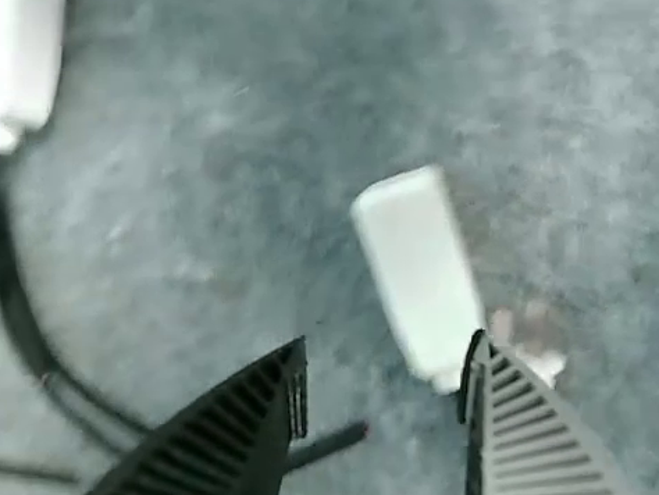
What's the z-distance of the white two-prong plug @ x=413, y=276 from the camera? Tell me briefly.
I'd estimate 0.171 meters.
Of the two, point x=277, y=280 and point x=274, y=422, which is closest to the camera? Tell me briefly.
Closer: point x=274, y=422
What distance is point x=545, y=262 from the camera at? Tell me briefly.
0.168 meters from the camera.
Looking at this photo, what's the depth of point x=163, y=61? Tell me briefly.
Point x=163, y=61 sits about 0.188 meters away.
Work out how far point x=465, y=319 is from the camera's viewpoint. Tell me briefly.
0.169 meters.
